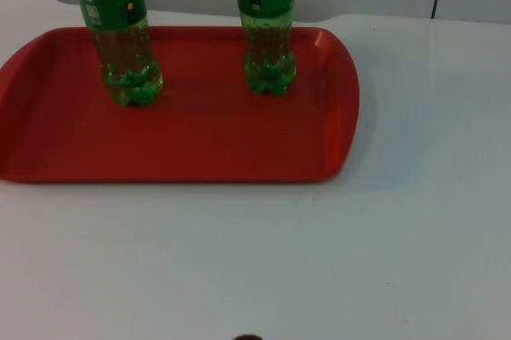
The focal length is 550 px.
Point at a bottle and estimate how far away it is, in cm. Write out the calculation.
Position in the image: (113, 11)
Endpoints: (97, 49), (149, 37)
Apparent span = sqrt((149 - 97)^2 + (49 - 37)^2) = 53 px
Real span ≈ 5.2 cm
Depth = focal length * real span / apparent span = 550 * 5.2 / 53 = 54.0 cm
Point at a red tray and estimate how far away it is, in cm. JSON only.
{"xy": [209, 131], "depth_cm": 58.2}
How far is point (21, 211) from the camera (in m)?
0.51
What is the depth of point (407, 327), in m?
0.43
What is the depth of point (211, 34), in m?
0.69
